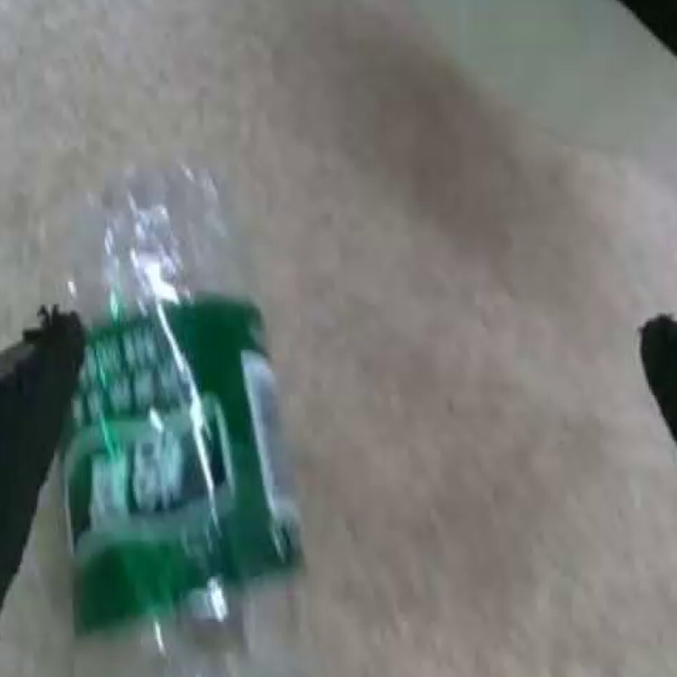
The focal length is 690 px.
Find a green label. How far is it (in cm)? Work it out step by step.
Position in the image: (179, 496)
Edges: (64, 478), (282, 441)
Size in the image = √((282 − 64)² + (478 − 441)²) = 221 px
Actual size ≈ 5.2 cm
Depth = focal length × actual size / size in the image = 690 × 5.2 / 221 = 16.2 cm
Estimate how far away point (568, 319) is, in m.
0.329
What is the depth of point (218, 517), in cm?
15.6
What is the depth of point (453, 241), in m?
0.308
